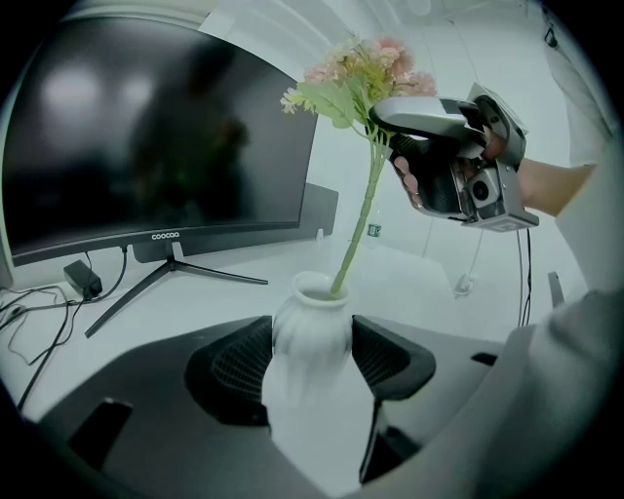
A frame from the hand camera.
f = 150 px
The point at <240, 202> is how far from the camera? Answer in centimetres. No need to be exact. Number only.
26
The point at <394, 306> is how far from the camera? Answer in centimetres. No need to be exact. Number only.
28
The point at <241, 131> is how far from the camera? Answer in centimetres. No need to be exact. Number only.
21
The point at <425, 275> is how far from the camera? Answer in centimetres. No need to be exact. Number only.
47
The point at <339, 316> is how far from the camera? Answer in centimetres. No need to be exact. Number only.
8
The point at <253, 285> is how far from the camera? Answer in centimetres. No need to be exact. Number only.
28
